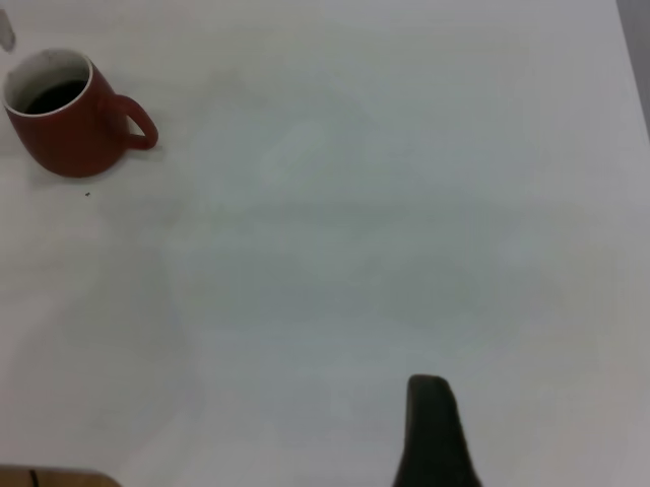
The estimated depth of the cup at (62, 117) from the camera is 511mm.
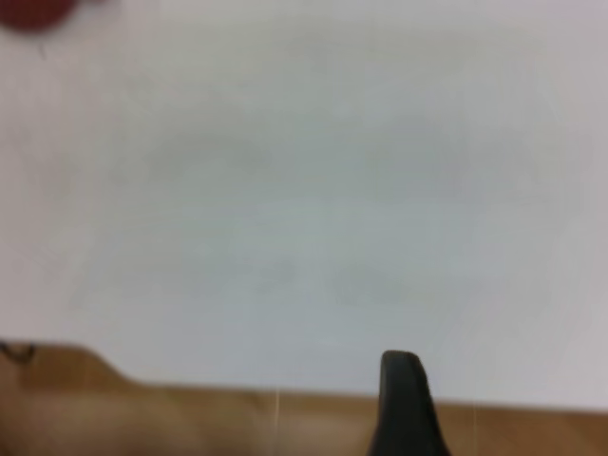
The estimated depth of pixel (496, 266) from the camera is 454mm.
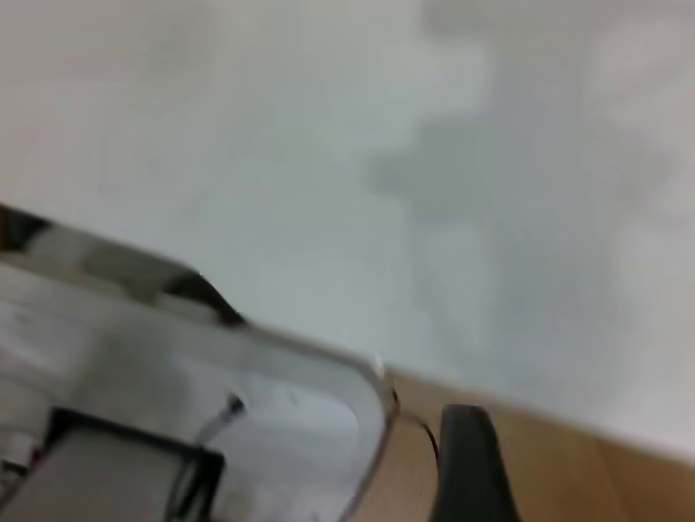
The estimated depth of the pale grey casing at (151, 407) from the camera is 460mm.
